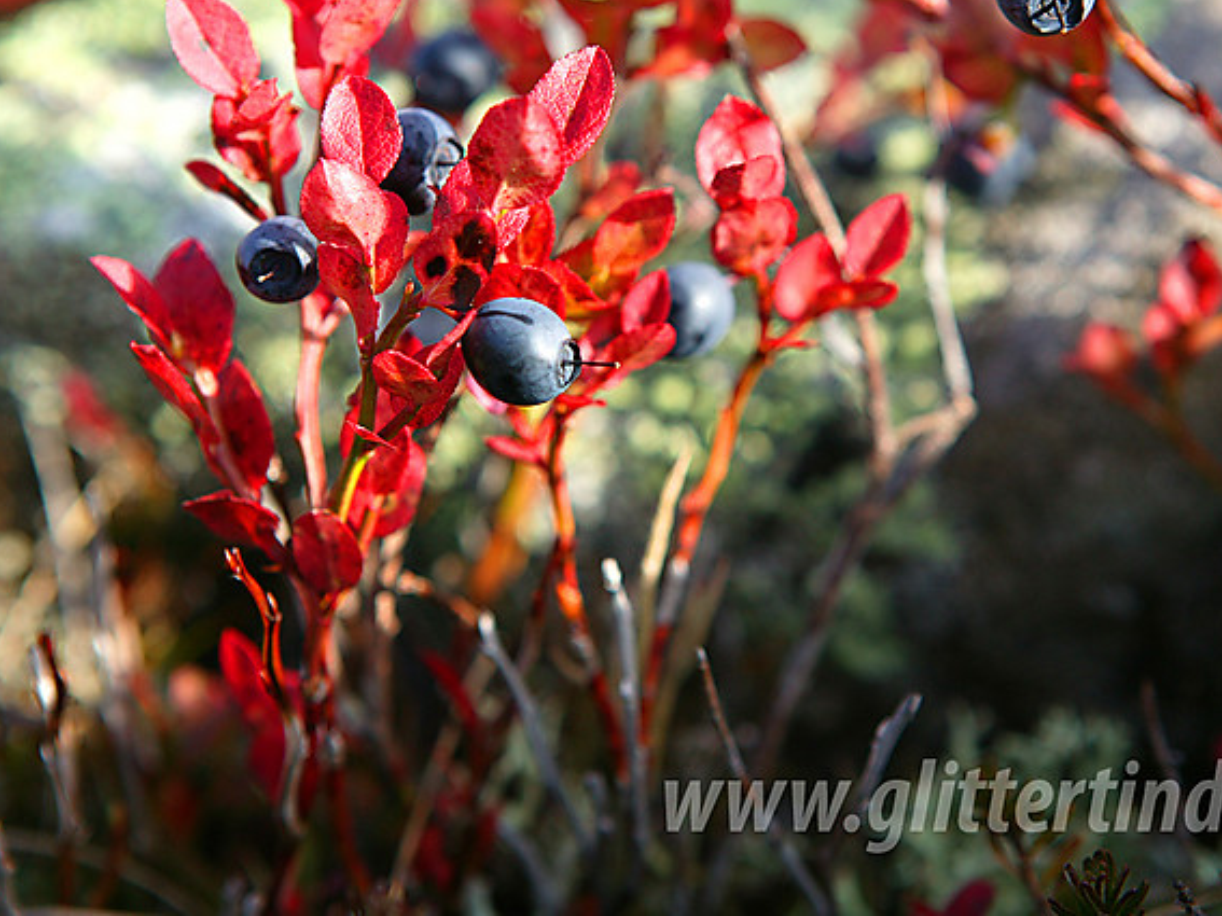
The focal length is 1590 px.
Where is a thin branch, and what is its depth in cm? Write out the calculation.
Pixel: (630, 701)
Endpoints: (611, 559), (645, 858)
Apparent size = √((645 - 611)² + (858 - 559)²) = 301 px
Real size ≈ 2.2 cm
Depth = focal length × real size / apparent size = 1590 × 2.2 / 301 = 11.6 cm
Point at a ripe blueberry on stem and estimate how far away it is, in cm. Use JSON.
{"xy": [520, 352], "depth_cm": 9.8}
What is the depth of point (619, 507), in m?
0.169
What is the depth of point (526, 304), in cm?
10.1
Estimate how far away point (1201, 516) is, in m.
0.171
